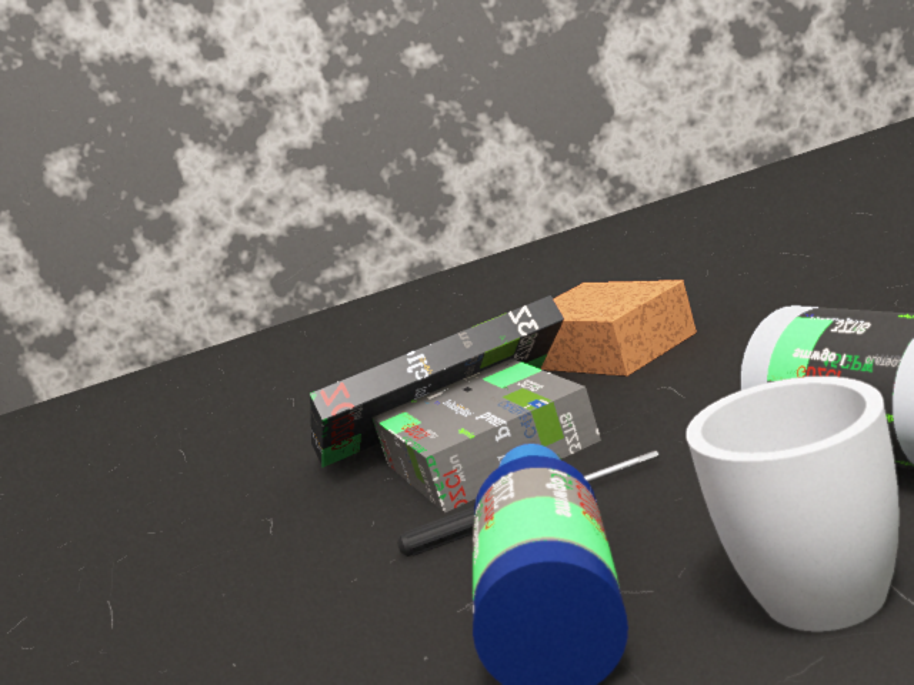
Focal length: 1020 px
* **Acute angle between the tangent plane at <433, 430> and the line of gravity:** 90 degrees
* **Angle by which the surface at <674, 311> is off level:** 90 degrees
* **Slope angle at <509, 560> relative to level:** 15 degrees
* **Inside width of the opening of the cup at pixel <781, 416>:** 5 cm
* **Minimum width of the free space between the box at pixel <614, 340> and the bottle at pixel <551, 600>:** 17 cm
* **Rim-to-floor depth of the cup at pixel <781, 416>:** 7 cm
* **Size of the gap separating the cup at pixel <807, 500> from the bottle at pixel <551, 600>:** 4 cm
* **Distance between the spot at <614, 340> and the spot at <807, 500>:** 31 cm
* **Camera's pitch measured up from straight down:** 75 degrees
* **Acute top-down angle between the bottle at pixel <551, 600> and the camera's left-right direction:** 89 degrees
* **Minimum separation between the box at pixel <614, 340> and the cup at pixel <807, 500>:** 25 cm
